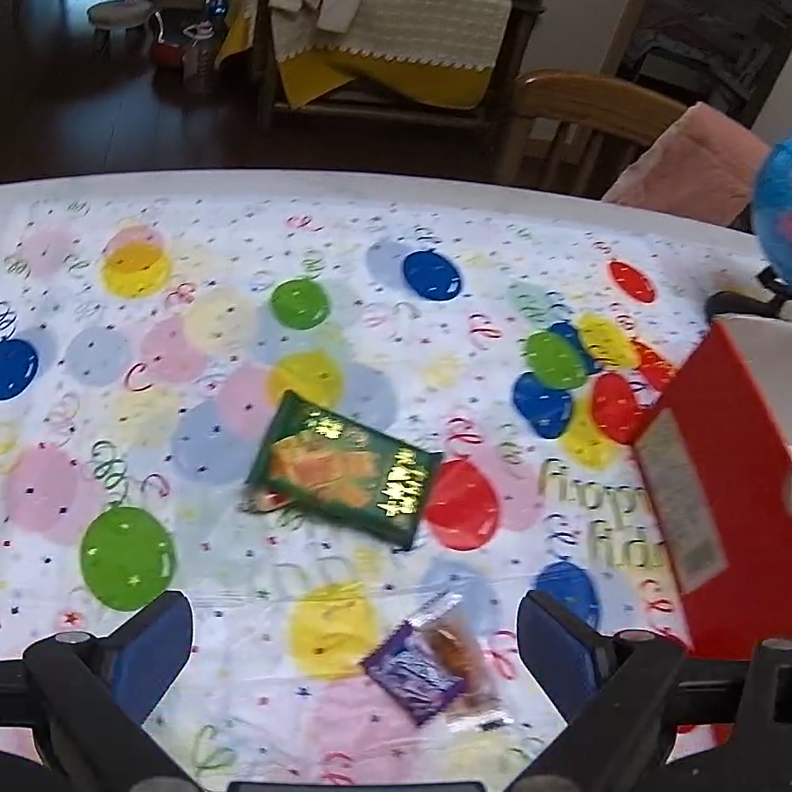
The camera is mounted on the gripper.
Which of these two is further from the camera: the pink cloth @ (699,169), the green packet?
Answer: pink cloth
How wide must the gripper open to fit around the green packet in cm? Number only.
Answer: 4.8
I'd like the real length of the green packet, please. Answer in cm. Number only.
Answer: 8.2
